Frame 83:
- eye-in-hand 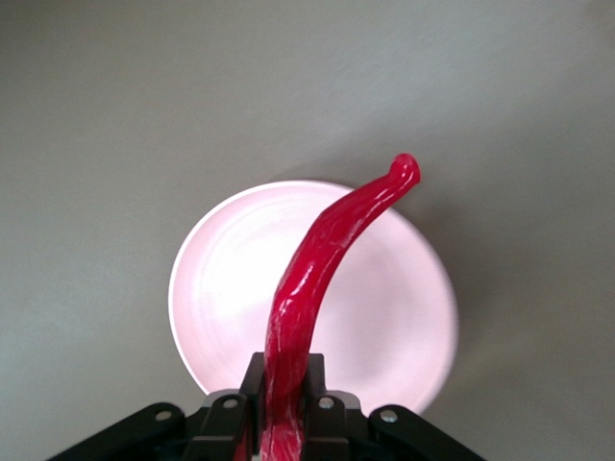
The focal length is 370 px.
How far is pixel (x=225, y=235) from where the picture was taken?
about 26.4 cm
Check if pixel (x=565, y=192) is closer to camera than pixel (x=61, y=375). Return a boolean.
true
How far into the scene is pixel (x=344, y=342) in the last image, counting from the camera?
about 27.1 cm
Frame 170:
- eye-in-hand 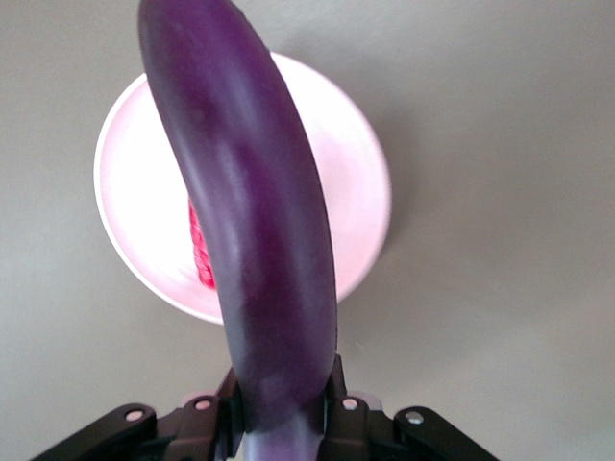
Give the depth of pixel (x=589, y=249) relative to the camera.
about 28.3 cm
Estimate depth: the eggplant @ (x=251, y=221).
about 9.1 cm
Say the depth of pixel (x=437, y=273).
about 29.6 cm
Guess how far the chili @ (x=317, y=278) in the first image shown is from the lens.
about 13.9 cm
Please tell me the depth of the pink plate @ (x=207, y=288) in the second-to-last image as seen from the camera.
about 27.7 cm
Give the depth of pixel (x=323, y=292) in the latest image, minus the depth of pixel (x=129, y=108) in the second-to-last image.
-15.7 cm
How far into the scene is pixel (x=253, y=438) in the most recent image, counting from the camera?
about 12.4 cm
